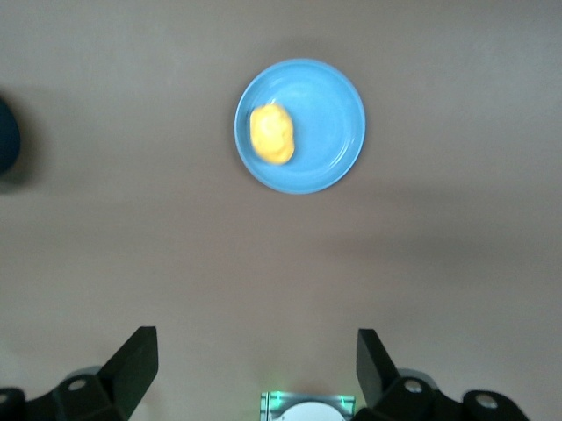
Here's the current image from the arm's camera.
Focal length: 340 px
(1) Perspective aside, which is smaller, the potato or the plate at (329,132)?
Solution: The potato.
(2) Going from the potato at (270,133) to the plate at (329,132), what are the camera-frame left/right, up/down and forward/back distances? I need it in millimetres.
Solution: 91mm right, then 13mm up, then 46mm forward.
